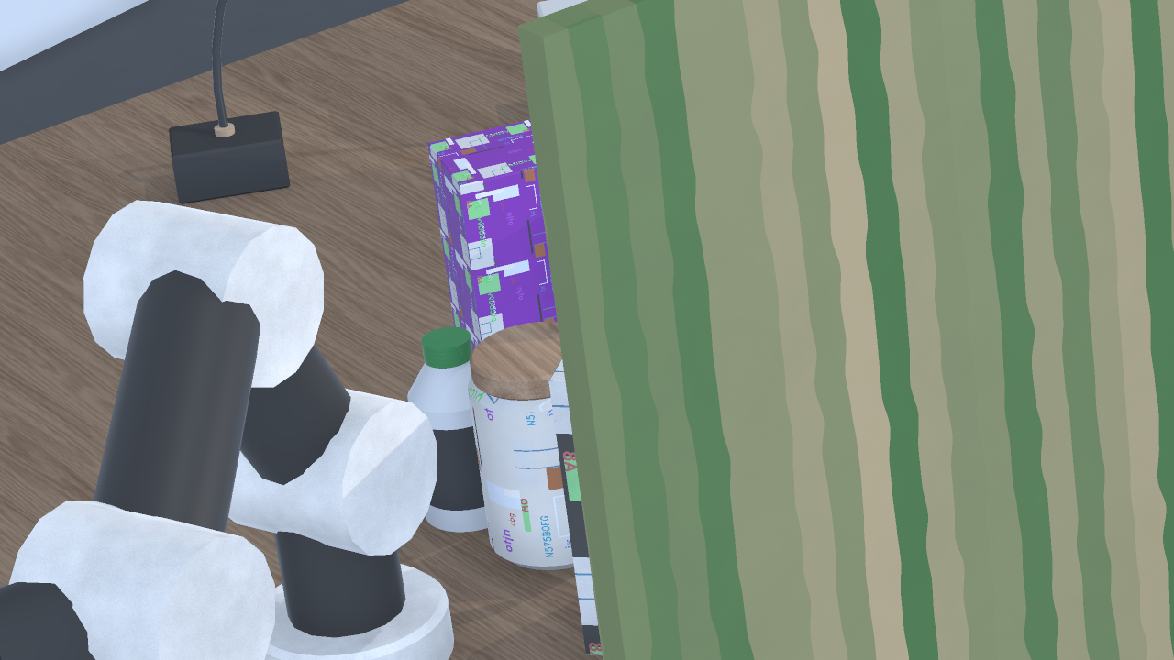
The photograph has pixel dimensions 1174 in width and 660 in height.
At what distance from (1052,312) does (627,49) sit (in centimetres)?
29.9

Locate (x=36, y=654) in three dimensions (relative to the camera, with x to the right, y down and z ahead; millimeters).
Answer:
(-264, 156, 2130)

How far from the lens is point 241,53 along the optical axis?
5362mm

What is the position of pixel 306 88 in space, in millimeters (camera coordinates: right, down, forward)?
(-213, -184, 3377)

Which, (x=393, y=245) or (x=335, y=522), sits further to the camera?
(x=393, y=245)

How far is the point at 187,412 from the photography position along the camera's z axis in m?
2.26

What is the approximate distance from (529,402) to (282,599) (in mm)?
184

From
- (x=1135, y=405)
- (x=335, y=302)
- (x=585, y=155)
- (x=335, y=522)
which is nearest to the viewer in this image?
(x=585, y=155)

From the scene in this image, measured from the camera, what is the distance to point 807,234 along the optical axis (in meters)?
2.00

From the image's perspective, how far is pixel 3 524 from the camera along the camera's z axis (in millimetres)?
2789

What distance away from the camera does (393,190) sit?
3186 mm

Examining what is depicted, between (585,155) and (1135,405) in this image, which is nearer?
(585,155)

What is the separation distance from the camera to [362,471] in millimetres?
2478

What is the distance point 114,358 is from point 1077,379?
1.03m

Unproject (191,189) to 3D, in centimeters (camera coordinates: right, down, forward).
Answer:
(-28.6, -10.2, 320.1)

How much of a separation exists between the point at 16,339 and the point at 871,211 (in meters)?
1.14

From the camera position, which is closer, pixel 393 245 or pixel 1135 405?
pixel 1135 405

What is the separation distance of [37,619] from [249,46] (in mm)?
3287

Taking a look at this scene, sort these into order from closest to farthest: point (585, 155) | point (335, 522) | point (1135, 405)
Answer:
point (585, 155), point (1135, 405), point (335, 522)

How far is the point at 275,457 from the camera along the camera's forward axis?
8.103ft

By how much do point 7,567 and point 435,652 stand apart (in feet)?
1.09

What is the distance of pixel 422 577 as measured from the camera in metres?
2.59

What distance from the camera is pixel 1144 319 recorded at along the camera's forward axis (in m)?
2.14
